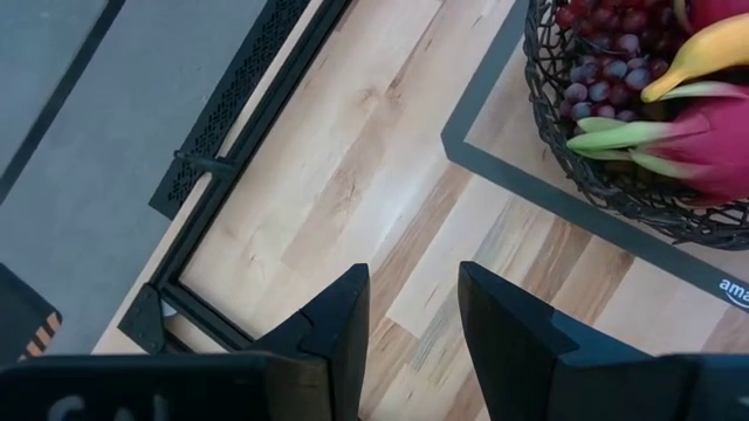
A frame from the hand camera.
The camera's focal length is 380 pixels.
What lateral offset do the fingertips have to make up to be aligned with the basket at pixel (636, 202)?
=> 0.182 m to the right
What lateral offset do the fingertips have to make up to be aligned with the fruit at pixel (714, 52)?
=> 0.242 m to the right
If we only count the gripper's forward direction, how far is the fruit at pixel (714, 52) from the fingertips?
=> About 0.211 m
How much approach distance remains between the fingertips and the basket at pixel (636, 202)?
=> About 0.171 m
